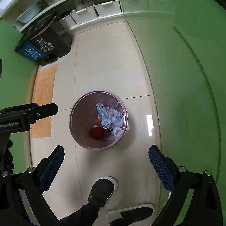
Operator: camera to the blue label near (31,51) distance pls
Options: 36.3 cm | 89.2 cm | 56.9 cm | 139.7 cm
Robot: 56.9 cm
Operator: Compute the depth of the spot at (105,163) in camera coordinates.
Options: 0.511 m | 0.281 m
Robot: 0.511 m
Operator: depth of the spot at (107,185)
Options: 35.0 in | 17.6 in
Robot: 17.6 in
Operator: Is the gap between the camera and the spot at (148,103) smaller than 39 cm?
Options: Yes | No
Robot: No
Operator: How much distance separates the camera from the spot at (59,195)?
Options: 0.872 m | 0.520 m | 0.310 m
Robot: 0.520 m
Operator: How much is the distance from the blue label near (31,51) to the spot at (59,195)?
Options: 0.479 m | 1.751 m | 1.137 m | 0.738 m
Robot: 1.137 m
